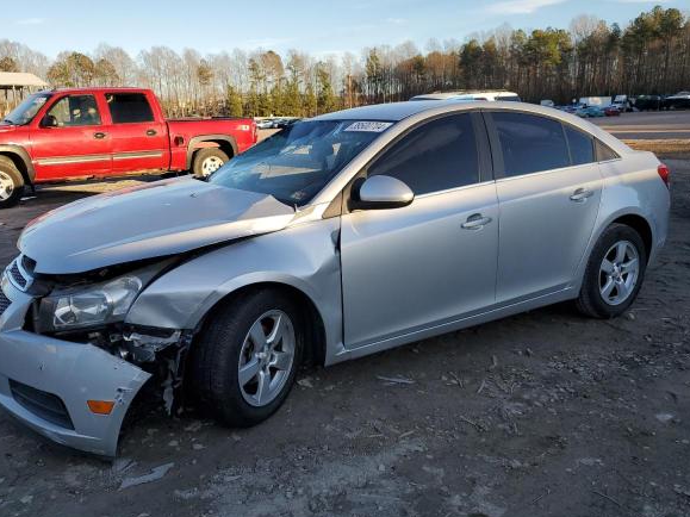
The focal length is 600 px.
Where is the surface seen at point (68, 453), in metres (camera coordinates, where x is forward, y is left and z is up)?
(2.90, 1.35, -0.95)

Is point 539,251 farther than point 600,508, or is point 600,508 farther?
point 539,251

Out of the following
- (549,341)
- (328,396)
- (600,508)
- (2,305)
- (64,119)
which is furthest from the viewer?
(64,119)

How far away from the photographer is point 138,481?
2.68m

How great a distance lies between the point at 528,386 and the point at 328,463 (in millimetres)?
1421

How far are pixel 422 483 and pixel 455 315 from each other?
1.28 m

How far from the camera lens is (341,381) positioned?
3663 mm

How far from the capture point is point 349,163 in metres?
3.43

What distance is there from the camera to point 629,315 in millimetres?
4738

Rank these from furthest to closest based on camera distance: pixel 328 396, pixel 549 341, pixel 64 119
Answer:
pixel 64 119 > pixel 549 341 > pixel 328 396

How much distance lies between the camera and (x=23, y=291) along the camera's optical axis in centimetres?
288

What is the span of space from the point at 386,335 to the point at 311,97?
2467 inches

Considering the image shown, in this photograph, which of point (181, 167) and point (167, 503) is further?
point (181, 167)

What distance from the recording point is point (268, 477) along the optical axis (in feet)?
8.95

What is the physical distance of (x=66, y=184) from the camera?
434 inches

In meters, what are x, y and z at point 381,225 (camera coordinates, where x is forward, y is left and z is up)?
(3.36, -0.21, 0.18)

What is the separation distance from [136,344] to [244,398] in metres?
0.61

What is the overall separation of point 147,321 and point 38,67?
220 feet

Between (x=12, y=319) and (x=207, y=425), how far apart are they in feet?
3.56

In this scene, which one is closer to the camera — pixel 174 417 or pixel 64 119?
pixel 174 417

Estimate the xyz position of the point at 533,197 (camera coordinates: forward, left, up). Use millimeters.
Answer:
(3967, -1234, 402)

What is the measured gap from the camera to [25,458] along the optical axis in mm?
2863

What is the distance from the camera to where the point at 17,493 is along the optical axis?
260 cm
